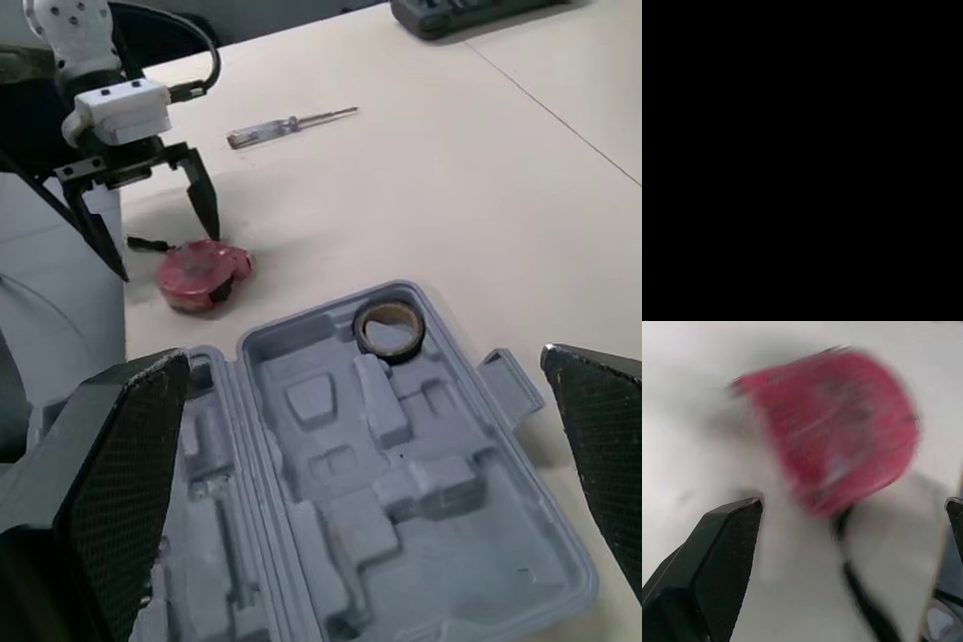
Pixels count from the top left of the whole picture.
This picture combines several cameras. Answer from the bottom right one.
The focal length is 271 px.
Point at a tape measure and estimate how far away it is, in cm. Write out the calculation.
Position in the image: (836, 430)
Edges: (802, 359), (875, 491)
Apparent size = sqrt((875 - 802)**2 + (491 - 359)**2) = 151 px
True size ~ 5.5 cm
Distance = focal length * true size / apparent size = 271 * 5.5 / 151 = 9.9 cm
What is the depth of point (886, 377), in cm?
10.3
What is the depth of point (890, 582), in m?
0.11
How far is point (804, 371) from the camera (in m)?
0.10
